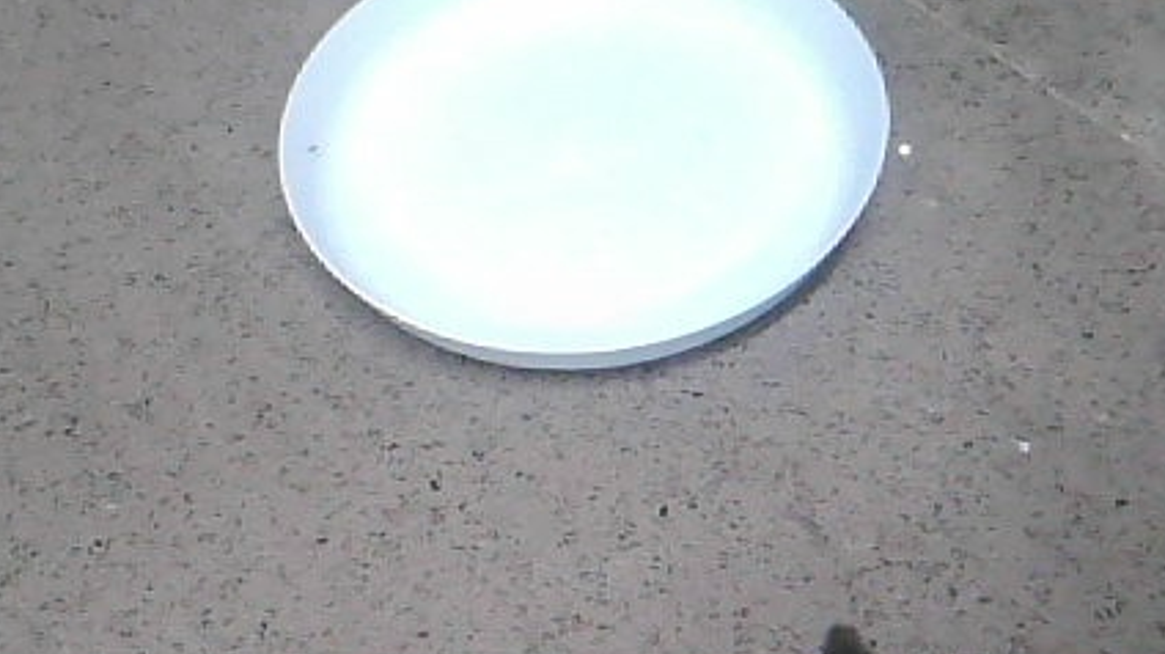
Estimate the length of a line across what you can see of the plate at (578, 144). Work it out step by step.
True span ≈ 18.2 cm
Edge pixels: (281, 145), (883, 145)
Apparent span = 883 - 281 = 602 px
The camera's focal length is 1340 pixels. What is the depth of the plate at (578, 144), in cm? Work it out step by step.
Depth = focal length · true span / apparent span = 1340 · 18.2 / 602 = 40.5 cm
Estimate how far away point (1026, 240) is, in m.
0.393
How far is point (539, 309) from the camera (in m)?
0.387
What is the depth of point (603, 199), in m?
0.410
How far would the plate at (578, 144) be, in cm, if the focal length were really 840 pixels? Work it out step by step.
Depth = focal length · true span / apparent span = 840 · 18.2 / 602 = 25.4 cm
